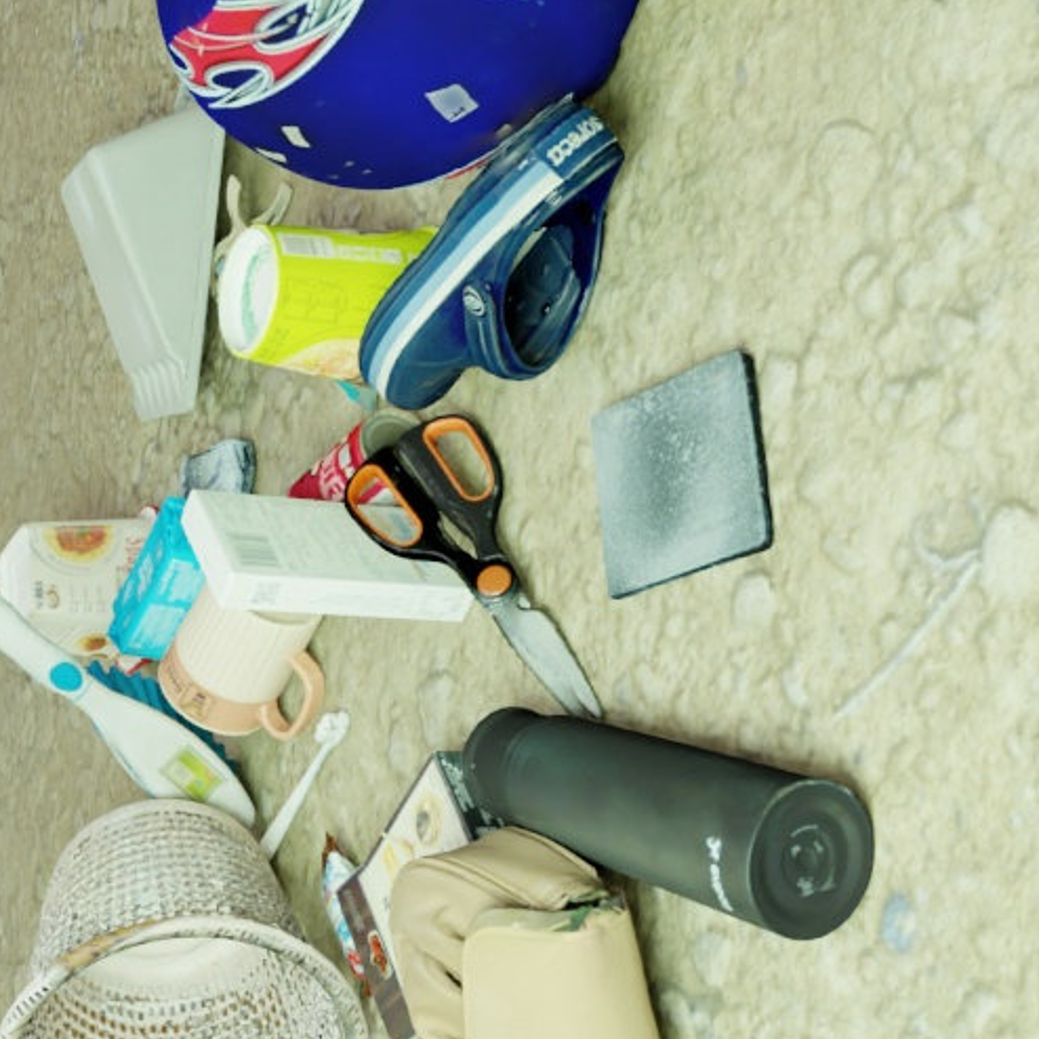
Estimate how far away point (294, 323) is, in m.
1.308
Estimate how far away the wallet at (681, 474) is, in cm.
94.3
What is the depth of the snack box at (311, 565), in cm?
111.3
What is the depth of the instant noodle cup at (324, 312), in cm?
117.4
